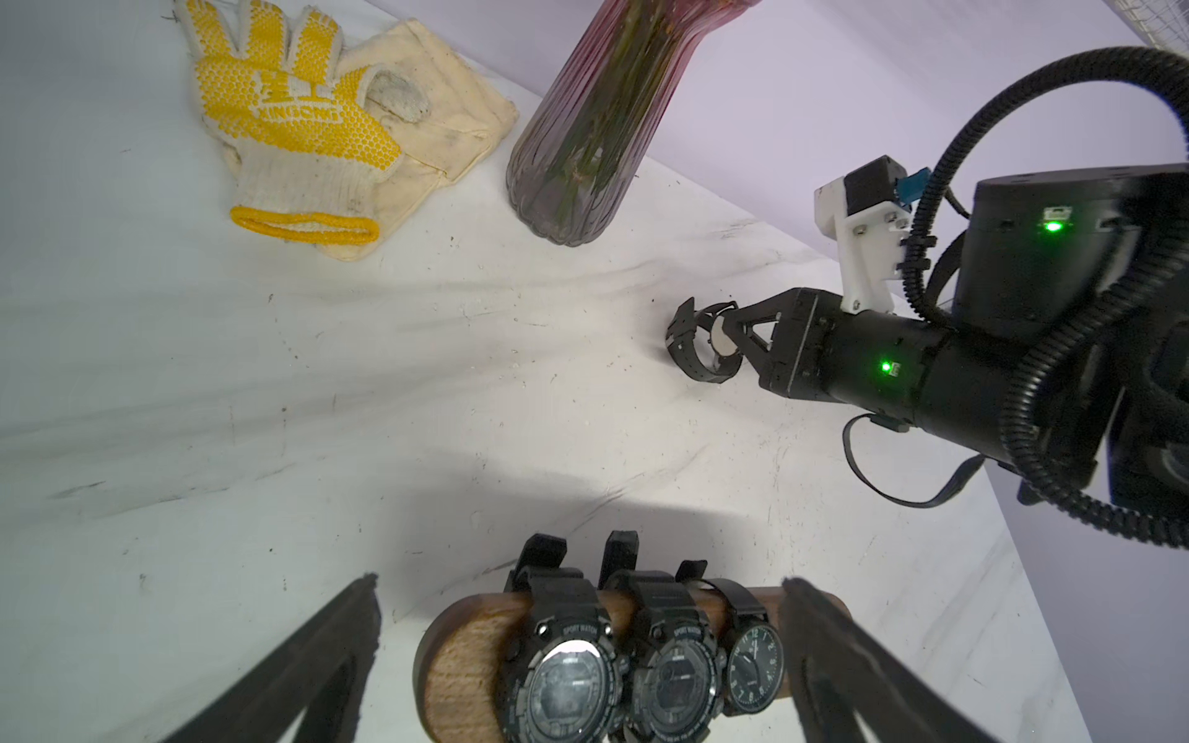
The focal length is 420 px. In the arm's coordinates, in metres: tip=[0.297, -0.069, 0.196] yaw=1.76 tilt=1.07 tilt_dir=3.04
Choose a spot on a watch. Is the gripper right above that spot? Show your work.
Watch: at (670, 685)
Going straight down, the gripper lands at: (479, 612)
Error right in the image ≈ 0.086 m
Error up in the image ≈ -0.026 m
Image right, in the arm's axes = (cos(yaw), sin(yaw)) = (cos(1.76), sin(1.76)) = (-0.188, 0.982)
Image up, in the arm's axes = (-sin(yaw), cos(yaw)) = (-0.982, -0.188)
Move = error right × image right + error up × image up = 0.086 × (-0.188, 0.982) + (-0.026) × (-0.982, -0.188) = (0.009, 0.089) m
Goal = tip + move = (0.297, -0.069) + (0.009, 0.089) = (0.306, 0.020) m
Distance to move = √(0.009² + 0.089²) = 0.089 m
Lined up (within 0.02 m)? 0.089 ≥ 0.02, so no
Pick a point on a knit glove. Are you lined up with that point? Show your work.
Knit glove: at (316, 150)
Going straight down, the gripper lands at: (479, 612)
Error right in the image ≈ -0.127 m
Error up in the image ≈ 0.250 m
Image right, in the arm's axes = (cos(yaw), sin(yaw)) = (cos(1.76), sin(1.76)) = (-0.188, 0.982)
Image up, in the arm's axes = (-sin(yaw), cos(yaw)) = (-0.982, -0.188)
Move = error right × image right + error up × image up = -0.127 × (-0.188, 0.982) + 0.250 × (-0.982, -0.188) = (-0.222, -0.172) m
Goal = tip + move = (0.297, -0.069) + (-0.222, -0.172) = (0.075, -0.241) m
Distance to move = √((-0.222)² + (-0.172)²) = 0.281 m
Lined up (within 0.02 m)? 0.281 ≥ 0.02, so no
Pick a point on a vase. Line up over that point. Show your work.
Vase: at (592, 127)
Going straight down, the gripper lands at: (479, 612)
Error right in the image ≈ 0.040 m
Error up in the image ≈ 0.288 m
Image right, in the arm's axes = (cos(yaw), sin(yaw)) = (cos(1.76), sin(1.76)) = (-0.188, 0.982)
Image up, in the arm's axes = (-sin(yaw), cos(yaw)) = (-0.982, -0.188)
Move = error right × image right + error up × image up = 0.040 × (-0.188, 0.982) + 0.288 × (-0.982, -0.188) = (-0.290, -0.015) m
Goal = tip + move = (0.297, -0.069) + (-0.290, -0.015) = (0.007, -0.084) m
Distance to move = √((-0.290)² + (-0.015)²) = 0.290 m
Lined up already (within 0.02 m)? 0.290 ≥ 0.02, so no
